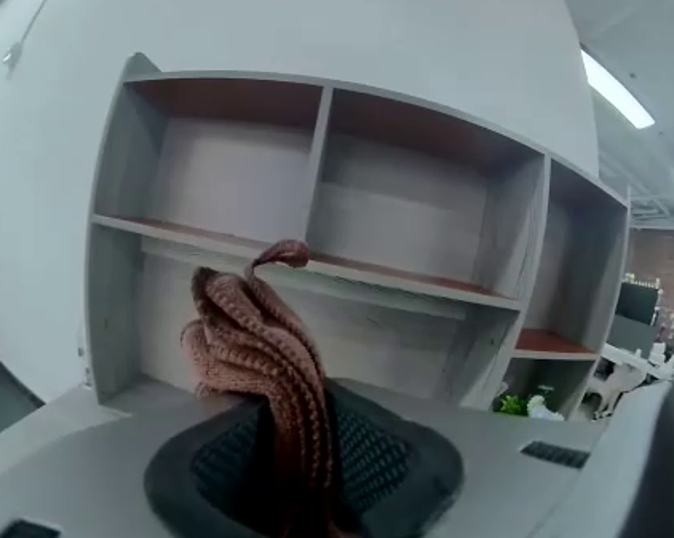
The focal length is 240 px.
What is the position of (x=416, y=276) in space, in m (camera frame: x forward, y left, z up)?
(0.331, -0.109, -0.011)

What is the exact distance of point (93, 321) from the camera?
0.871 ft

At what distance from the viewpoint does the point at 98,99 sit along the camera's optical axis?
312 mm

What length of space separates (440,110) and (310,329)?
380 mm

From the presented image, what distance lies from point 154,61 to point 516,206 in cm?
75.4

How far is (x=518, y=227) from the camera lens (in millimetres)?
319

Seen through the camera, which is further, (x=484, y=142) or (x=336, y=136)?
(x=336, y=136)

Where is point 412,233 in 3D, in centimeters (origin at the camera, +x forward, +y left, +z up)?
(40.1, -12.8, 5.8)

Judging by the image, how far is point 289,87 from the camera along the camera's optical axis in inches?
9.67

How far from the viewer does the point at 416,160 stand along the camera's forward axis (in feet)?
1.260

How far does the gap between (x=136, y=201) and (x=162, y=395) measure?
0.380 metres

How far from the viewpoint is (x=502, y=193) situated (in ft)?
1.192

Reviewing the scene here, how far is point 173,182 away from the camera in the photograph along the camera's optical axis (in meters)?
0.355

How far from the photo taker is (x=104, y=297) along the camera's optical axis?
0.286 m

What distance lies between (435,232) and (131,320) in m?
0.583

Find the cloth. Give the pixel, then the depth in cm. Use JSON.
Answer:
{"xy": [264, 344], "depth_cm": 8.9}

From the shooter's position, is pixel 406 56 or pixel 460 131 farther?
pixel 406 56

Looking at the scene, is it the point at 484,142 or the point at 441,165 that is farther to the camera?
the point at 441,165
